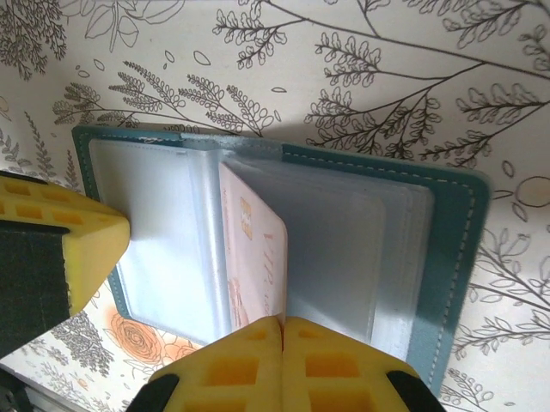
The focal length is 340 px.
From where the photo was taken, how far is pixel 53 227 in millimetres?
110

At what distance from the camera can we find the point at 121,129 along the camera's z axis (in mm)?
135

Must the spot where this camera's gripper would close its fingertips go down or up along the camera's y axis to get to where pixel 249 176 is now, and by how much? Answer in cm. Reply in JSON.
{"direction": "up", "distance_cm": 4.6}

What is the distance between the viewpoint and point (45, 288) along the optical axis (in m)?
0.11

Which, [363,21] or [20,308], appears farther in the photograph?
[20,308]

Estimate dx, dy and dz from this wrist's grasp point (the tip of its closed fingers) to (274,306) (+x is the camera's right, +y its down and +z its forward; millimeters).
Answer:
(-2, -7, 3)

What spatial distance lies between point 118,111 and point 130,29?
0.104 ft

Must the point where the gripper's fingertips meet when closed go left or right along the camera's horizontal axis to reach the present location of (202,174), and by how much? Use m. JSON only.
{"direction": "left", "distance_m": 0.029}

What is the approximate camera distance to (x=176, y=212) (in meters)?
0.14

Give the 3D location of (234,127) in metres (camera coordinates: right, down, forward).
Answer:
(-0.015, -0.027, 0.116)

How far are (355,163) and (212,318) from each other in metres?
0.10

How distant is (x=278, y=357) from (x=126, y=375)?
0.649 feet

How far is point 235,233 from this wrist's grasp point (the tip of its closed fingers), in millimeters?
43

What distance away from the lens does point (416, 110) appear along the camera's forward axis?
0.09 metres

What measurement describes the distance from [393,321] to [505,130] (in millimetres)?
71

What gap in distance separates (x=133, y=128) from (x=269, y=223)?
7.6 cm

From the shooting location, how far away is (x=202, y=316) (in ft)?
0.53

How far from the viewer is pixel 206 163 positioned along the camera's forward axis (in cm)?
12.3

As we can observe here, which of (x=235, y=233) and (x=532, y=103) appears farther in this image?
(x=235, y=233)

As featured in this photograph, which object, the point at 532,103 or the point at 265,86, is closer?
the point at 532,103

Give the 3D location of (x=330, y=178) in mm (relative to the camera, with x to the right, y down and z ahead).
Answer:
(17, -9, 106)

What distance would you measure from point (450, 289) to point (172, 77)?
0.12m

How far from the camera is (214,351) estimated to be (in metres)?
0.07

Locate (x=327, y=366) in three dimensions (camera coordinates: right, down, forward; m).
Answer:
(0.011, 0.035, 0.072)

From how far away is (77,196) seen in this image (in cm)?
14.2

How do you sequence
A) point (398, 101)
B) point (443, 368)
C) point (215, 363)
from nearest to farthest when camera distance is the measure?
1. point (215, 363)
2. point (398, 101)
3. point (443, 368)

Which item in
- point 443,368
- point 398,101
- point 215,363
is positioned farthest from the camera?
point 443,368
